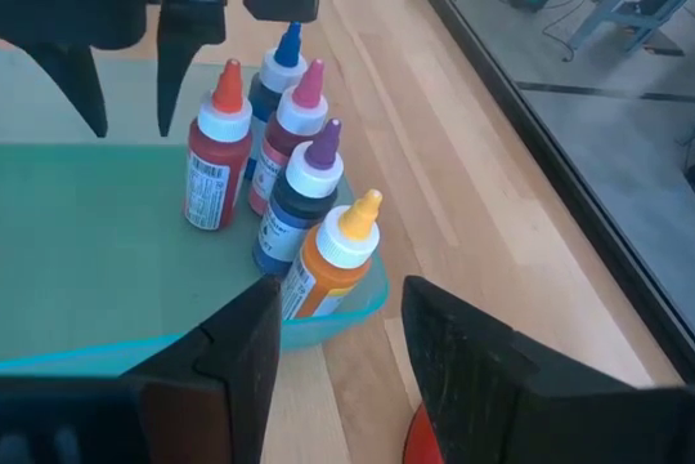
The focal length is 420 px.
Which side should I shove the teal bin near 45,258 from, right or left, so it slides out of the frame across the more distant side edge? -> left
The teal bin near 45,258 would end up on which side, right or left, if the picture were turned through 360°? -> left
